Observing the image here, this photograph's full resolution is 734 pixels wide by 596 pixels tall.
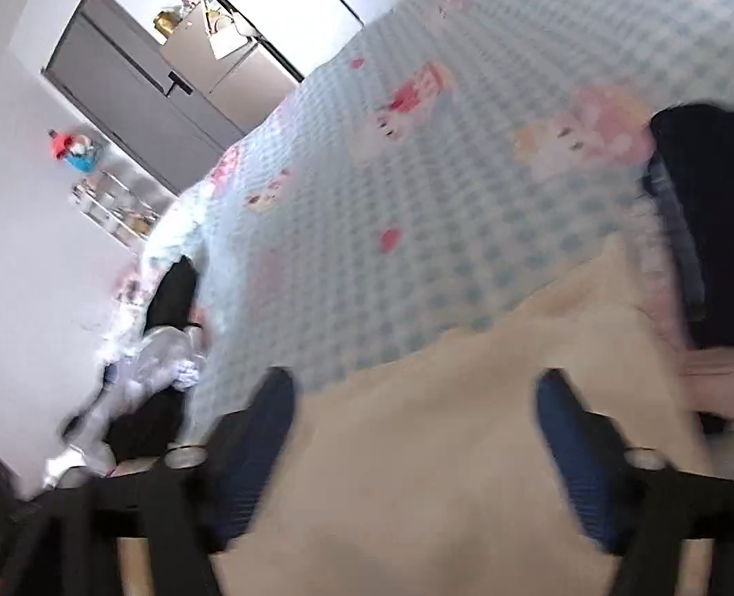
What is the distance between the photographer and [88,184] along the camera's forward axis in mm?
2454

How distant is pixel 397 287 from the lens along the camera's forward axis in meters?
0.405

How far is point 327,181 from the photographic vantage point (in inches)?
26.57

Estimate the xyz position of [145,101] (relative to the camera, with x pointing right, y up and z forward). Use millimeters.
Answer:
(-1621, 1339, 2501)

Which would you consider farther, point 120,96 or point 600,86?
point 120,96

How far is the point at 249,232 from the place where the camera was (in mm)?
800

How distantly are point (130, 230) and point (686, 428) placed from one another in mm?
3104

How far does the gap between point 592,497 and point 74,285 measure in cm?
291.8

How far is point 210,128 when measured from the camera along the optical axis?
269.4 cm

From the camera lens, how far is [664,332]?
172 mm

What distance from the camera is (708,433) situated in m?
0.151

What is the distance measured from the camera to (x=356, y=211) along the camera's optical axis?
0.551 m

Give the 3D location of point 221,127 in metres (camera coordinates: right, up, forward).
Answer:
(-1.045, 1.157, 2.684)

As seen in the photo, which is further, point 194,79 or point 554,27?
point 194,79

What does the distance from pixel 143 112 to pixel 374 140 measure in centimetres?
274.7

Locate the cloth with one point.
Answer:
[449, 470]

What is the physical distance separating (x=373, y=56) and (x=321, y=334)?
0.665 metres

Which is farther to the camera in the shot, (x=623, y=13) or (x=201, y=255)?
(x=201, y=255)
